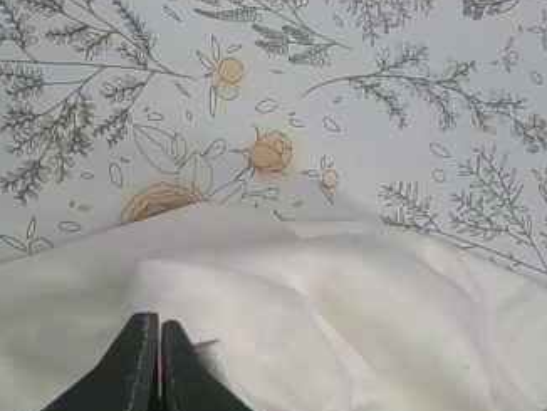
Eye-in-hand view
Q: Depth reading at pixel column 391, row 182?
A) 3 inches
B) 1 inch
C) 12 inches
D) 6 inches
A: C) 12 inches
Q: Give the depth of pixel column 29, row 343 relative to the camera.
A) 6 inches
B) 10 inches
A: B) 10 inches
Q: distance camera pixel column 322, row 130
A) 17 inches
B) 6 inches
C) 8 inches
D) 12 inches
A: D) 12 inches
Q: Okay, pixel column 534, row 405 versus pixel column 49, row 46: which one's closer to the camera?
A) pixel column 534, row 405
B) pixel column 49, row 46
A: B) pixel column 49, row 46
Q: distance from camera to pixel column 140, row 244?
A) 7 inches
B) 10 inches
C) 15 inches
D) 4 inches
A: B) 10 inches
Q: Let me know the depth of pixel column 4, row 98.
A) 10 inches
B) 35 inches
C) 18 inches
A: A) 10 inches
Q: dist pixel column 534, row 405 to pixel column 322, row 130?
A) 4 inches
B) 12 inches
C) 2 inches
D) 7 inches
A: D) 7 inches
